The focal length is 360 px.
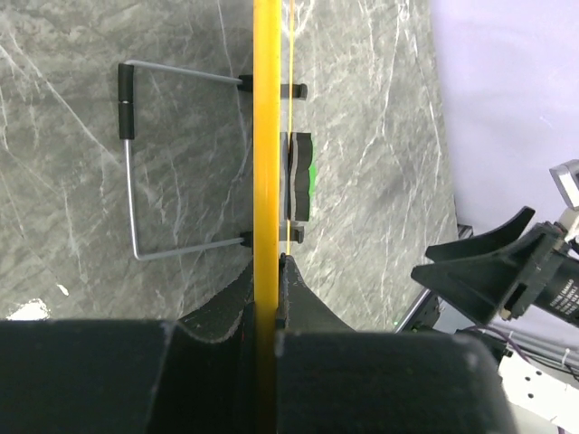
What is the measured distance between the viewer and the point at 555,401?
46.8cm

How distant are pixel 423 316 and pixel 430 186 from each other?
0.792ft

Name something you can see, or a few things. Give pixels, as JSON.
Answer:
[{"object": "wire stand", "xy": [128, 164]}]

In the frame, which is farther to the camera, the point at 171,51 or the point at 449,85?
the point at 449,85

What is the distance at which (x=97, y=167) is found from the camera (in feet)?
0.855

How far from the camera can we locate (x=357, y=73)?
0.441 meters

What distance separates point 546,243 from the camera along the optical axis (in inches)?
10.99

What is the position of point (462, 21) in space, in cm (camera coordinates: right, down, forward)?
(27.8, -31.5, 55.7)

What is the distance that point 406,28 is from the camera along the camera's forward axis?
49.6 centimetres

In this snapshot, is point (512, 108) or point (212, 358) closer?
point (212, 358)

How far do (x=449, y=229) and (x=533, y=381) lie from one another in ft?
0.966

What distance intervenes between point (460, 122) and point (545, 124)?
129 millimetres

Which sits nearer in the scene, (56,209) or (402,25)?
(56,209)

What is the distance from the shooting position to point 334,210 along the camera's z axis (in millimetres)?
450

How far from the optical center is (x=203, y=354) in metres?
0.046

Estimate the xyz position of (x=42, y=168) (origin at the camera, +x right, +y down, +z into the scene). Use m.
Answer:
(-0.167, -0.034, 0.238)

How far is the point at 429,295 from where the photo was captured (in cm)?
66.7

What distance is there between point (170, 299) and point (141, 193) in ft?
0.324
